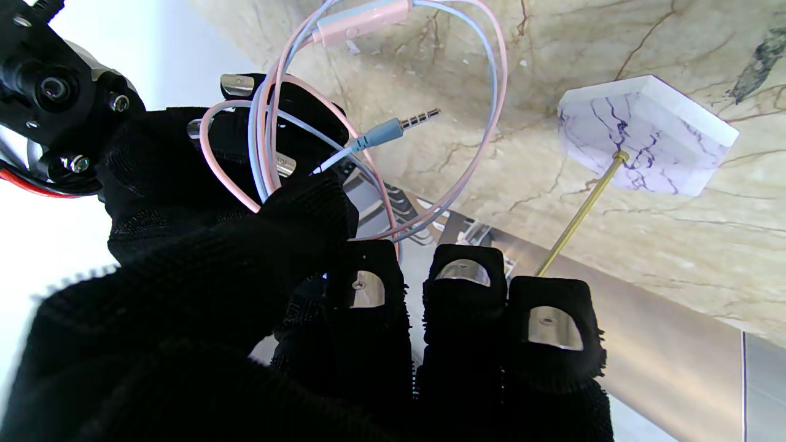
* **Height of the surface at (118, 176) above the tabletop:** 19.4 cm
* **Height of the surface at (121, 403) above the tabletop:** 18.7 cm
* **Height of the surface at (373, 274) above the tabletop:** 16.0 cm
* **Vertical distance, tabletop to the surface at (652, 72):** 0.0 cm
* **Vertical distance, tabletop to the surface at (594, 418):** 15.4 cm
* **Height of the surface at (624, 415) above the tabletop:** 14.0 cm
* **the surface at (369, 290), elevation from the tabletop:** 16.3 cm
